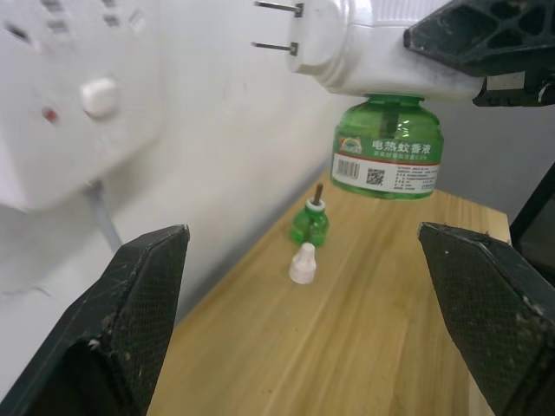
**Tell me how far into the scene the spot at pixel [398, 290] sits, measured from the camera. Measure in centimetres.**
33.6 centimetres.

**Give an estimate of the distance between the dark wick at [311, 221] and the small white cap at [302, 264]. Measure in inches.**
2.3 inches.

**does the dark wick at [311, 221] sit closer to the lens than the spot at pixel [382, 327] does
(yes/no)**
No.

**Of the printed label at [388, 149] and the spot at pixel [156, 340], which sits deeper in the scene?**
The printed label at [388, 149].

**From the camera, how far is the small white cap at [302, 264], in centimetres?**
32.2 centimetres.

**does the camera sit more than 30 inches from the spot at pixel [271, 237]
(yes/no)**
No.

